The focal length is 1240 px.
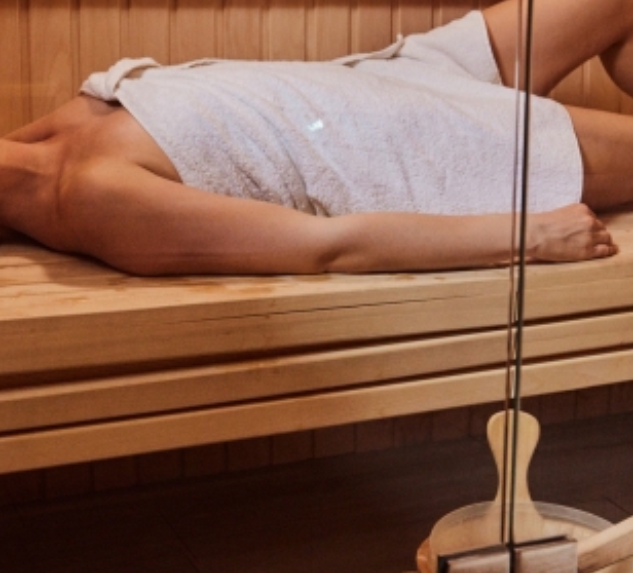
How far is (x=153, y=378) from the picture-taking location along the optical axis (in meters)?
1.15

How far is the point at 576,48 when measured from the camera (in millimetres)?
1079

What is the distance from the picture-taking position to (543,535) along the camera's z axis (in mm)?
1128

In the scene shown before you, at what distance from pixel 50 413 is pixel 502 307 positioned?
415 mm

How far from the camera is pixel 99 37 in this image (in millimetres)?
1081

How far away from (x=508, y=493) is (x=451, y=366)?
12 centimetres

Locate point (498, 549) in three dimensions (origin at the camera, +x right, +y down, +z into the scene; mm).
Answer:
(158, 228, 1090)

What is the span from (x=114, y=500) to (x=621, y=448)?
0.48 meters

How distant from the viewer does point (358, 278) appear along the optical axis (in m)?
1.17

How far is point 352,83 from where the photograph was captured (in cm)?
118

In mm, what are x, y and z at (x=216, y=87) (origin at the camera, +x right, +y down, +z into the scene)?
(-93, -187, 1149)

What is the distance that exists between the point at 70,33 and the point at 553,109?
1.43ft

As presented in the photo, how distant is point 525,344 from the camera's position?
1.13m

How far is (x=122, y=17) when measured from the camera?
3.60 feet

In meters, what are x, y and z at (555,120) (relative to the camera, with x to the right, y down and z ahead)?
(0.22, -0.15, 1.10)

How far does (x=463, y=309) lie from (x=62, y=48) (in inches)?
16.8

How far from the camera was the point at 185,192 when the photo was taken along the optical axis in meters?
1.20

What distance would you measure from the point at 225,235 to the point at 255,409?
0.17 meters
